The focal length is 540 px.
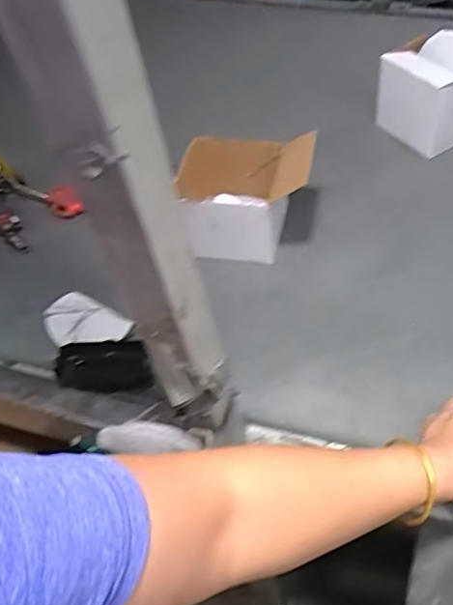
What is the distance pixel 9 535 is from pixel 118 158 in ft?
0.562

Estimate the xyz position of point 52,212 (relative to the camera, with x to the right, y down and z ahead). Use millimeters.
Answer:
(-258, -137, 868)

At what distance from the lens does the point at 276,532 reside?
0.345m

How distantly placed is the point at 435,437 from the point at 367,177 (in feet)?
1.588

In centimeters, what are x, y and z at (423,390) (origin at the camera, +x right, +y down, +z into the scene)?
(21.6, 9.6, 56.8)

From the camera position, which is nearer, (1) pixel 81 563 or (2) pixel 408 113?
(1) pixel 81 563

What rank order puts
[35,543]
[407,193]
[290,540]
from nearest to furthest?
[35,543]
[290,540]
[407,193]

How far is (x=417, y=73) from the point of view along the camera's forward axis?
2.506ft

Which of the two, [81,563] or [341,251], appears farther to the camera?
[341,251]

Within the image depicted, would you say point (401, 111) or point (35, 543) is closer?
point (35, 543)

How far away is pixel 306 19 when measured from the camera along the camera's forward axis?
120.0 cm

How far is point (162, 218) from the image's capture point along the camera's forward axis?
0.322 meters

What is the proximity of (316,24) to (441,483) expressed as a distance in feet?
3.580

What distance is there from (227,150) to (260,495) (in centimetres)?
52.0

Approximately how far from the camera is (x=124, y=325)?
0.668m

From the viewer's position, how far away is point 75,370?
0.652 metres

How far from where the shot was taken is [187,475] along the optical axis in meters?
0.315

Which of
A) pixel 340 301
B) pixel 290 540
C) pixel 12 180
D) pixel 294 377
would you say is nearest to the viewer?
pixel 290 540

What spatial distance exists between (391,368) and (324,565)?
2.498 ft

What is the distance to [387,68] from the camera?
796mm

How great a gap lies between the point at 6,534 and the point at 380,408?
1.422 feet

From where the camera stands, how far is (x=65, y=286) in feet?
2.490

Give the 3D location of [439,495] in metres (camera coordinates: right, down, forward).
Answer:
(0.172, 0.155, 0.417)
